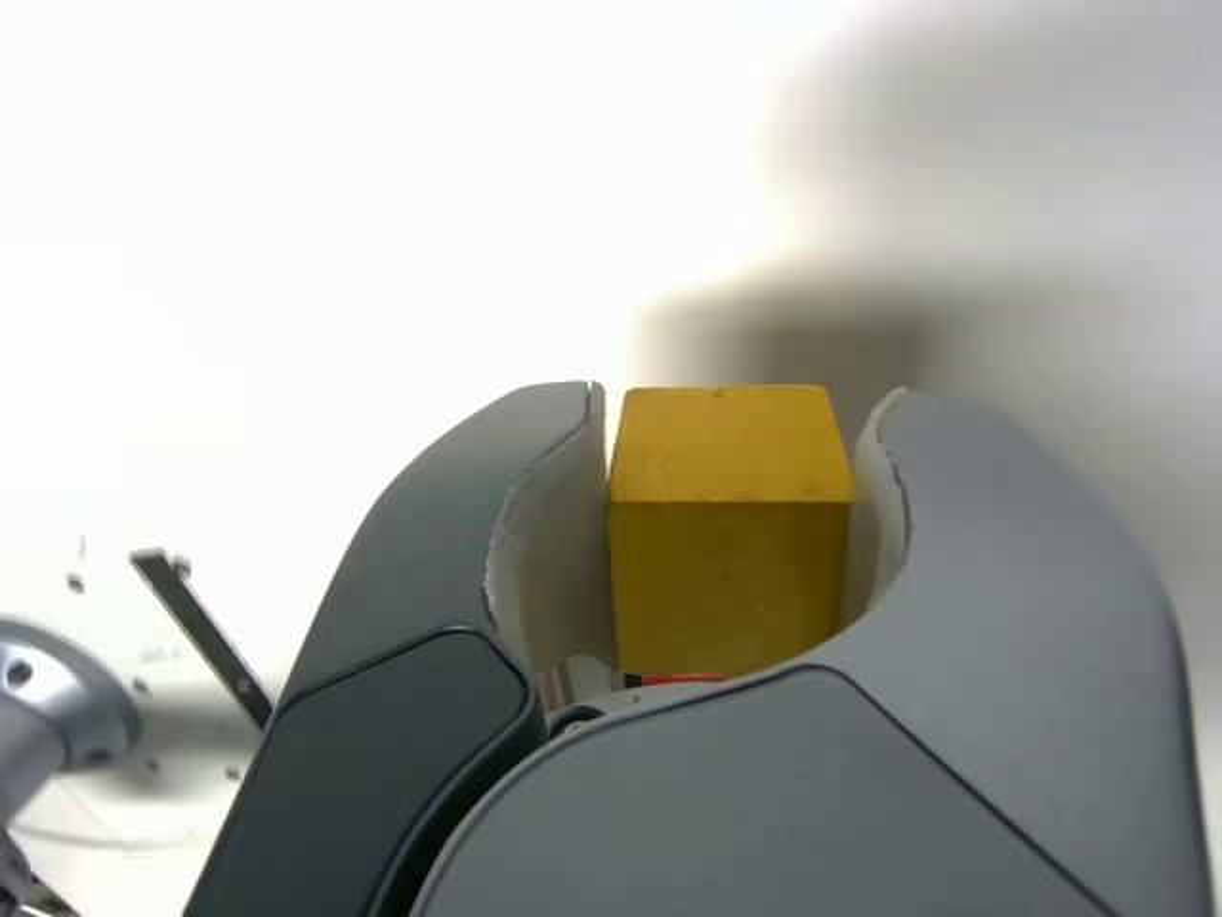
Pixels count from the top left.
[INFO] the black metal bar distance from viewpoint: 0.321 m
